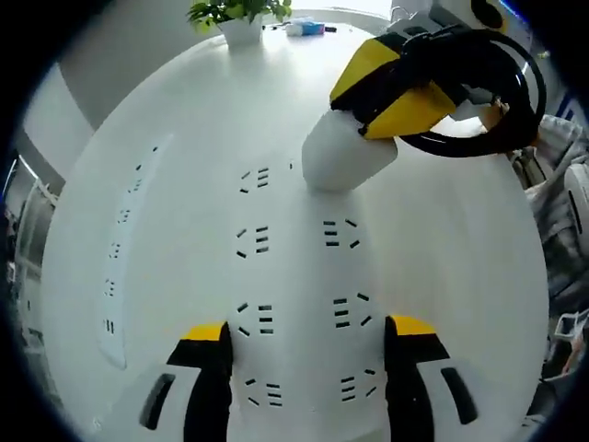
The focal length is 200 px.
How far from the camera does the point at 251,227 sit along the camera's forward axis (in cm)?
12.5

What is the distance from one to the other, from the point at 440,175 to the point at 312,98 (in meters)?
0.189

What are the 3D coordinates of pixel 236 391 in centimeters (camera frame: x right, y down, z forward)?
(-3.9, 9.5, 8.1)

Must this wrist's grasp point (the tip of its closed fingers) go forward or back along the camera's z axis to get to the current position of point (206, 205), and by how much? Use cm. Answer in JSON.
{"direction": "forward", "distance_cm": 2.5}

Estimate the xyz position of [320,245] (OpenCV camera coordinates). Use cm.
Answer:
(1.0, 0.8, 11.4)

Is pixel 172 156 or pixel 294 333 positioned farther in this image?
pixel 172 156

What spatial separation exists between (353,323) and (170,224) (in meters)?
0.164

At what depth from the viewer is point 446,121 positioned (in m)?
0.220

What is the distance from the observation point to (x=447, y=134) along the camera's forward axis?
0.671 feet

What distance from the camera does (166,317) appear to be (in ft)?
0.372

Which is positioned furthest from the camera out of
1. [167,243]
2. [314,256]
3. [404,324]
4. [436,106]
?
[167,243]

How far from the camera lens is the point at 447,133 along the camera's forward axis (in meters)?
0.206

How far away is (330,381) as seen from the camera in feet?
0.274

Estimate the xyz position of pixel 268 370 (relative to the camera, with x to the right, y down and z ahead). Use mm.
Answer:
(-20, 78, 87)

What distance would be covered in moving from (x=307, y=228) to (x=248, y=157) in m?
0.106

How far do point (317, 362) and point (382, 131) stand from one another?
118 mm

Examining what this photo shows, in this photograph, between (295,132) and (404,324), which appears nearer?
(404,324)

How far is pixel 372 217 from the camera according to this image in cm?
15.4

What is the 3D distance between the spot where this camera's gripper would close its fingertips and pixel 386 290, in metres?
0.064

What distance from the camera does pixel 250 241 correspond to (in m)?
0.121

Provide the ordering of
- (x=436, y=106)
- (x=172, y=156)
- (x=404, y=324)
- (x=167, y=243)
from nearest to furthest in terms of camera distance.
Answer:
1. (x=436, y=106)
2. (x=404, y=324)
3. (x=167, y=243)
4. (x=172, y=156)

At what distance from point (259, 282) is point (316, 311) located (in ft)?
0.120

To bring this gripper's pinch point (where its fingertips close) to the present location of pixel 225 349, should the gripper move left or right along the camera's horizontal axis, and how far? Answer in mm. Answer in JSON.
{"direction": "left", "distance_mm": 37}

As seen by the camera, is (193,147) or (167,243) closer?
(167,243)

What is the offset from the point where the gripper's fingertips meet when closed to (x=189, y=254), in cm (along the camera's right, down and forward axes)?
(-8.7, -3.2, 0.9)

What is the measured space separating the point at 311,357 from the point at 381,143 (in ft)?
0.380

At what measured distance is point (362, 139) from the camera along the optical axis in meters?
0.078
